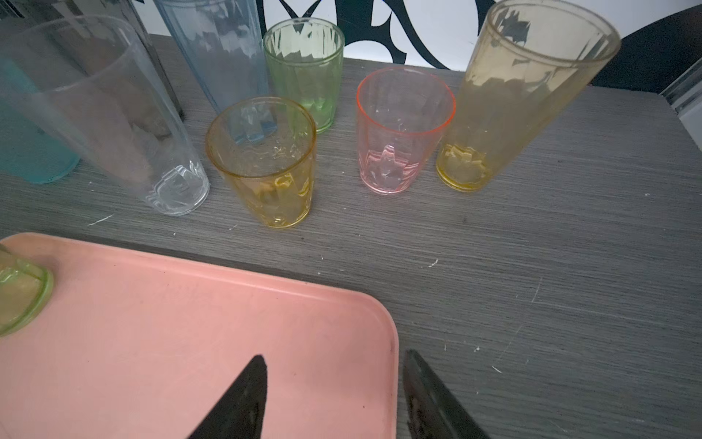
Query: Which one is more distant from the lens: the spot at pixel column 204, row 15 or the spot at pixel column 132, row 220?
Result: the spot at pixel column 132, row 220
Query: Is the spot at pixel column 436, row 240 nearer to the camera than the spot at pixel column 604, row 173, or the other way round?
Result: the spot at pixel column 436, row 240
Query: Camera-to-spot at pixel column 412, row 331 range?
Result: 20.7 centimeters
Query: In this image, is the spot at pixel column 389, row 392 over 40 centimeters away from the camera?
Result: no
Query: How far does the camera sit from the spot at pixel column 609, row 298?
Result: 22.0 centimeters
